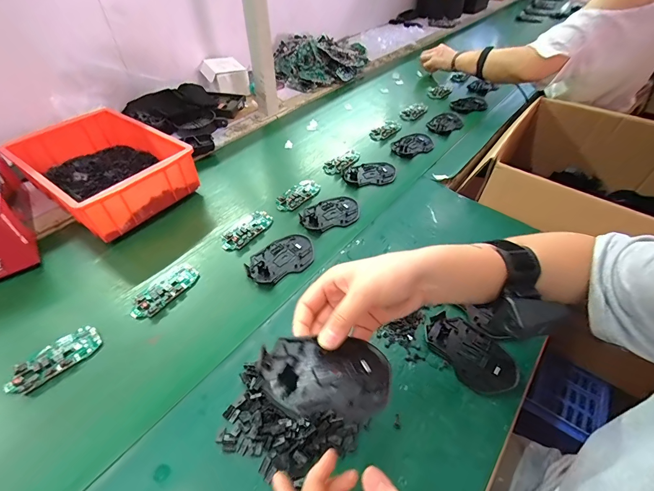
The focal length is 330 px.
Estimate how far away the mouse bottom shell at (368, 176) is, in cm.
68.7
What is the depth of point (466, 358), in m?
0.411
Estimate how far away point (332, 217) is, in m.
0.590
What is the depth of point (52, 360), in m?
0.395
